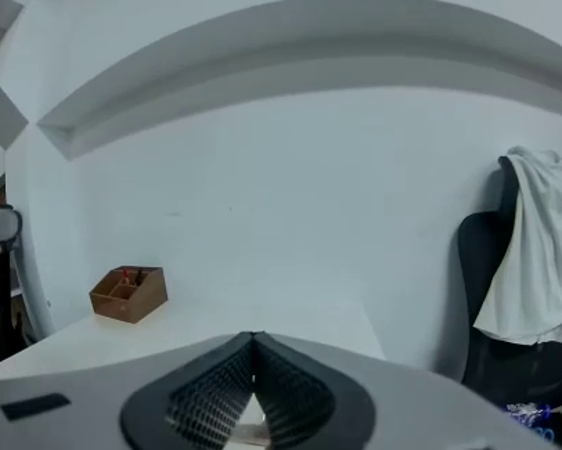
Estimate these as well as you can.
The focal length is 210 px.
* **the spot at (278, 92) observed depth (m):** 0.515
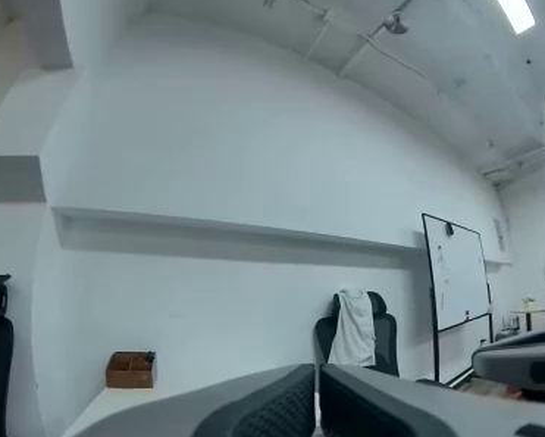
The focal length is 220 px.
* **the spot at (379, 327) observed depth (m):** 1.133
